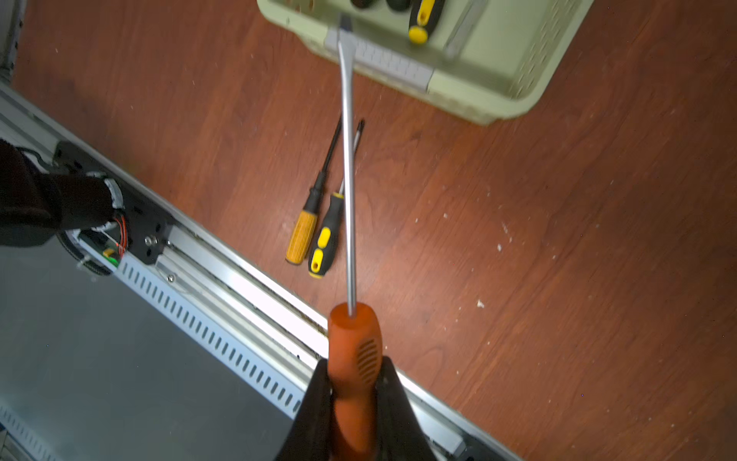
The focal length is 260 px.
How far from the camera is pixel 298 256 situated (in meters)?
0.272

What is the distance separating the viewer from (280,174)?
28.4 cm

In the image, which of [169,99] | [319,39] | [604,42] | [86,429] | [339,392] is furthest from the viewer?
[86,429]

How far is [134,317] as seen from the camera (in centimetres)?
34.6

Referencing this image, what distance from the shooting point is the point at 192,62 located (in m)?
0.293

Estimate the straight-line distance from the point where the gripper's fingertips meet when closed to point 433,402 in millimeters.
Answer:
233

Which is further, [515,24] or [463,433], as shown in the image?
[463,433]

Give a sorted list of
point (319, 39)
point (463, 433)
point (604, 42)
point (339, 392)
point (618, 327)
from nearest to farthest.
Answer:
point (339, 392) < point (319, 39) < point (604, 42) < point (618, 327) < point (463, 433)

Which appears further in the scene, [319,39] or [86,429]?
[86,429]

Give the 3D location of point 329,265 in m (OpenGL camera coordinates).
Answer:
(-0.033, -0.037, -0.273)

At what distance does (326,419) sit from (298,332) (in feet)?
0.810

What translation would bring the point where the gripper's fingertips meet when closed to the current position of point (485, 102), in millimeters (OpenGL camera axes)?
(79, 125, -68)

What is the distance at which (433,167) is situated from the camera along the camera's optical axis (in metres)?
0.251

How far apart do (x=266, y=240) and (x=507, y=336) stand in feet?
0.890

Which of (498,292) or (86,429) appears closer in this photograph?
(498,292)

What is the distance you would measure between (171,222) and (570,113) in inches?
17.20

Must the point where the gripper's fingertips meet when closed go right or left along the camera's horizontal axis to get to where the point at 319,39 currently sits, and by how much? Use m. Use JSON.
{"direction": "left", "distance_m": 0.028}

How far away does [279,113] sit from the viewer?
27.7 cm

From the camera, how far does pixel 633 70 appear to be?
0.694 feet

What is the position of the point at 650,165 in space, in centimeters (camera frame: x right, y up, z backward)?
(24.4, 4.9, -21.6)

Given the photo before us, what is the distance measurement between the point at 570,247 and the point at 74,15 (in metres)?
0.610

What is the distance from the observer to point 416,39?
0.235 metres

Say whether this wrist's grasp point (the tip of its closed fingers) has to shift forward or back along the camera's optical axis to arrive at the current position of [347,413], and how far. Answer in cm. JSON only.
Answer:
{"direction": "back", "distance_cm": 1.9}

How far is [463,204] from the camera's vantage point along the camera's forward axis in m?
0.249

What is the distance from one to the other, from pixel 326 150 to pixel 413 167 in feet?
0.298

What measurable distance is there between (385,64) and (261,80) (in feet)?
0.549

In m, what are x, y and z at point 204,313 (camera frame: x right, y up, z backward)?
(-0.193, -0.099, -0.321)
